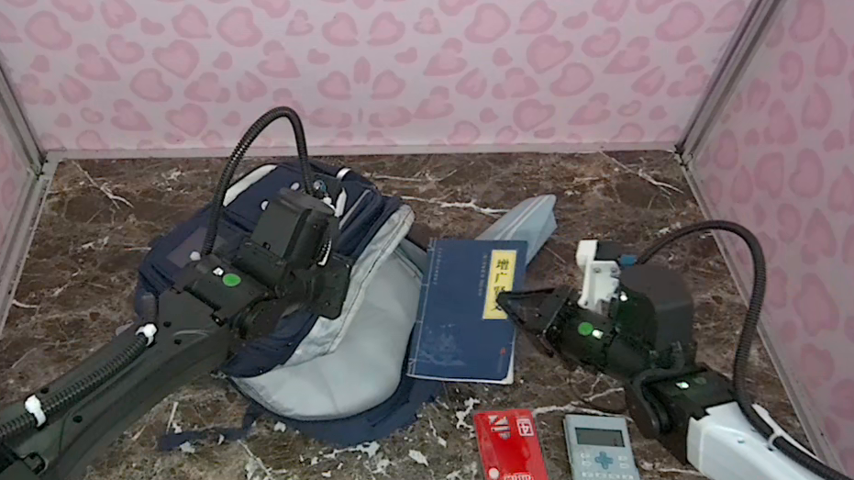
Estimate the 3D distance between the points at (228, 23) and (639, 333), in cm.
73.4
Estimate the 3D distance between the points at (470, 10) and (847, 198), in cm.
57.5
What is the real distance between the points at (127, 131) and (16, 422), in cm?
84.4
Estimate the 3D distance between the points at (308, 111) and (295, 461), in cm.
59.1
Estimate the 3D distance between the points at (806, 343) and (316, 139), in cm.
82.4
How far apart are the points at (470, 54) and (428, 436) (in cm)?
60.0
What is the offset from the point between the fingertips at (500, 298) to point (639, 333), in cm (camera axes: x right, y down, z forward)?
9.0, 1.1, -17.6
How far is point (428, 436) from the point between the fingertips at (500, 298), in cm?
21.4
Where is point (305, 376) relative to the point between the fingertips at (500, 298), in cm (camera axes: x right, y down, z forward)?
-24.1, 11.7, 9.2
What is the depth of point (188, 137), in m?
1.26
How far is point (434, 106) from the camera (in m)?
1.20
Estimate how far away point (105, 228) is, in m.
1.13
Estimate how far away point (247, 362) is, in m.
0.91
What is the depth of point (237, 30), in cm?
108.1
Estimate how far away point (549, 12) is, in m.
1.06
